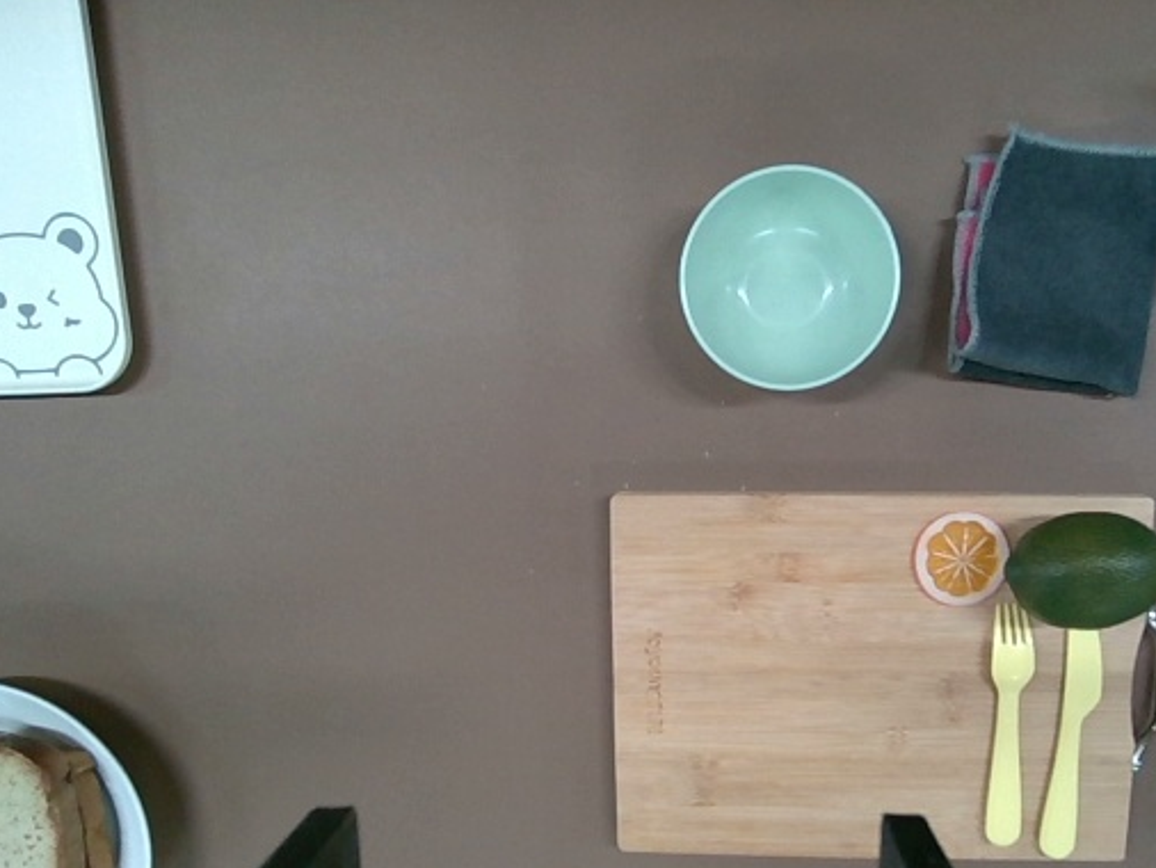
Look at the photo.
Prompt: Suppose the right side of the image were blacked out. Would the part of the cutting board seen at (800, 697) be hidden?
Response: Yes.

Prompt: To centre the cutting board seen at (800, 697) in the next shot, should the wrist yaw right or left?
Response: Right.

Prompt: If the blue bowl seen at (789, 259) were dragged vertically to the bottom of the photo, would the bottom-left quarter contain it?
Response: No.

